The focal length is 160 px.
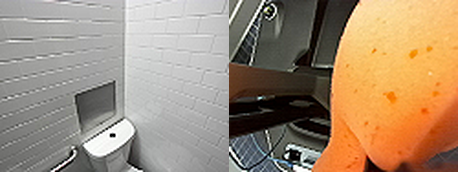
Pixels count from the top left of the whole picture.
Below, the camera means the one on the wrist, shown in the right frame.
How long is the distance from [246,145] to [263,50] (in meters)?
0.71

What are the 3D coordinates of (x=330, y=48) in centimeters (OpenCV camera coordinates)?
(-3.8, -11.5, 49.5)

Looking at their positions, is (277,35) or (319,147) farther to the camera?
(277,35)

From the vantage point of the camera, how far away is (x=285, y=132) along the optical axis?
0.48m

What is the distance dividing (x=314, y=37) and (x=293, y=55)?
0.277 ft

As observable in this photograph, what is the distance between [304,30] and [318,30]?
0.127 ft

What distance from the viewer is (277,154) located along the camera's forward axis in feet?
1.58

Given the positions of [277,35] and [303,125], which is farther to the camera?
[277,35]

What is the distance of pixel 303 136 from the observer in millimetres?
454

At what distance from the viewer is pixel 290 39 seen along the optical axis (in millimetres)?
522

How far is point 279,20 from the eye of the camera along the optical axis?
0.55m

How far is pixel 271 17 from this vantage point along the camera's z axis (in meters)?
0.55

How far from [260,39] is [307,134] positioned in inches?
14.42

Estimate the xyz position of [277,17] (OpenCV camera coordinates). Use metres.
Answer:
(-0.218, -0.228, 0.549)

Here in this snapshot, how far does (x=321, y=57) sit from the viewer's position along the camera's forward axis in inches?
19.75

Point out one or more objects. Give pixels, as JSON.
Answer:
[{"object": "blurred sponge", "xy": [411, 77]}]

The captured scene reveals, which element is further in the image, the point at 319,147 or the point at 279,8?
the point at 279,8

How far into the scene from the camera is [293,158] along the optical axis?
454 millimetres
